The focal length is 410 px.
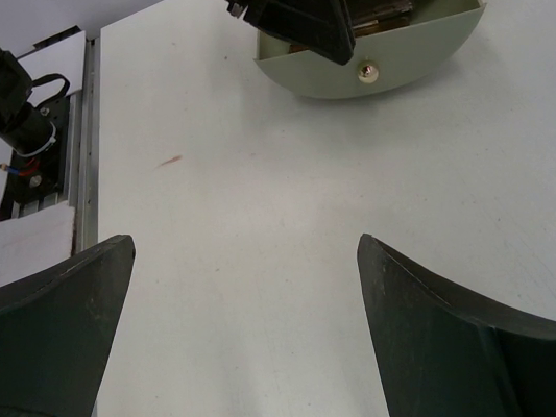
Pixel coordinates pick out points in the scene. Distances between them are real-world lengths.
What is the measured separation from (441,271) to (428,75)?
23.9cm

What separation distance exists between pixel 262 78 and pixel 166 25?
266 mm

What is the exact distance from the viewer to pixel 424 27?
0.375 metres

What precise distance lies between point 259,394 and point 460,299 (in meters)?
0.280

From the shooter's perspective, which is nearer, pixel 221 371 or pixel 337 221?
pixel 221 371

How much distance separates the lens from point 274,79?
1.403 ft

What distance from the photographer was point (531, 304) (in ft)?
1.036

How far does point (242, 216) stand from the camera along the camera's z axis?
0.431 m

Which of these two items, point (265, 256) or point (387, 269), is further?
point (265, 256)

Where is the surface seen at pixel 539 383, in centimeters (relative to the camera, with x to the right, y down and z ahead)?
(3.5, 2.3, 5.6)

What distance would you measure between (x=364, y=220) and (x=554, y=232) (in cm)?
15.3

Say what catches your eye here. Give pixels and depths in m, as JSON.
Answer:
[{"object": "drawer", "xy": [418, 44], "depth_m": 0.392}]

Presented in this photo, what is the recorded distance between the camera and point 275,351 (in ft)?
1.136

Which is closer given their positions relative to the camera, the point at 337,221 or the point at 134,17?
the point at 337,221

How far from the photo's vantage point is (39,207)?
1.721 feet

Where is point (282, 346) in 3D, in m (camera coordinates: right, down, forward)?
(0.003, 0.117, 0.348)

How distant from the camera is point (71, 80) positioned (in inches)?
26.39

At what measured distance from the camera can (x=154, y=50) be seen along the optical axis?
2.146ft
